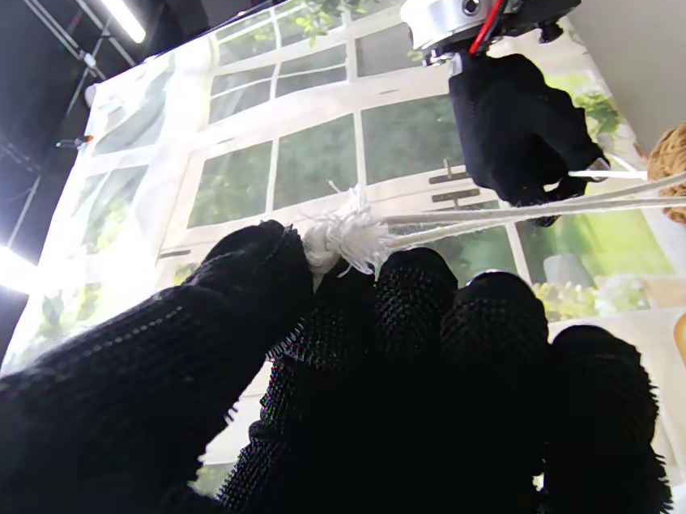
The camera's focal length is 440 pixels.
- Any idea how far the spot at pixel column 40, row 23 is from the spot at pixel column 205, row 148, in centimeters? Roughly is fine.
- approx. 295 centimeters
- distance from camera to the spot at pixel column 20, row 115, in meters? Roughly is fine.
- approx. 2.61 meters
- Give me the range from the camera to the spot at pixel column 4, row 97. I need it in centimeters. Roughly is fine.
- approx. 257 centimeters
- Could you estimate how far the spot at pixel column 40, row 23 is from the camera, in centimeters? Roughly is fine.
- approx. 298 centimeters
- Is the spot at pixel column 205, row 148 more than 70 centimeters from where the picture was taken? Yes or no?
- yes
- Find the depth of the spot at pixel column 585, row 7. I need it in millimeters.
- approx. 769 millimeters
